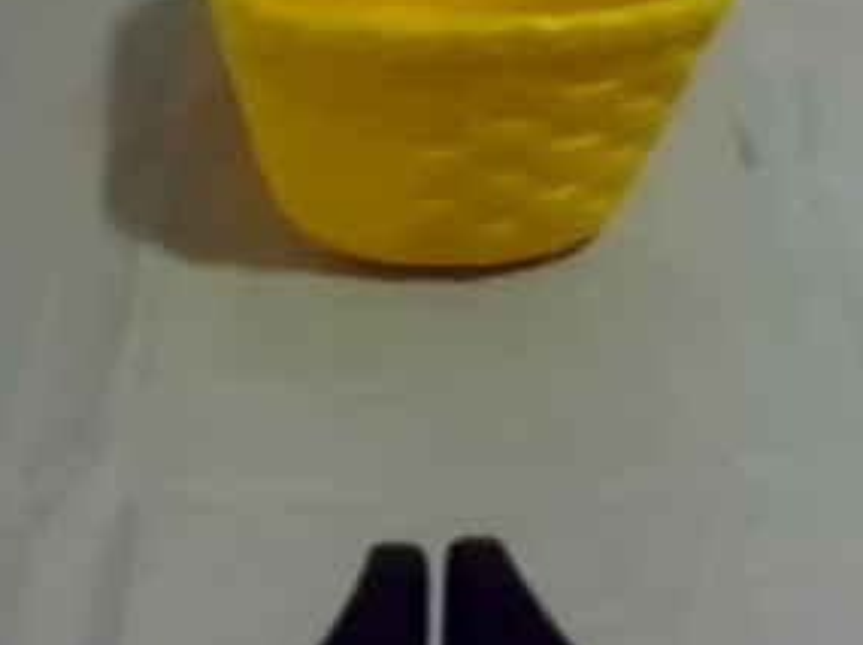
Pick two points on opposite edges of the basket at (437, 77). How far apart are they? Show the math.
Actual size ≈ 17.2 cm
Opposite edges: (219, 36), (707, 36)
Size in pixels = 707 − 219 = 488 px
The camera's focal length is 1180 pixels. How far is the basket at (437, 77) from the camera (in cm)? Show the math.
Distance from the camera = focal length × actual size ÷ size in pixels = 1180 × 17.2 ÷ 488 = 41.6 cm
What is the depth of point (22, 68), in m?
0.56
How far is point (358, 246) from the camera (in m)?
0.44
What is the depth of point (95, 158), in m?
0.50
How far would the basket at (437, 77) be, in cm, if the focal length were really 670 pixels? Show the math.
Distance from the camera = focal length × actual size ÷ size in pixels = 670 × 17.2 ÷ 488 = 23.6 cm
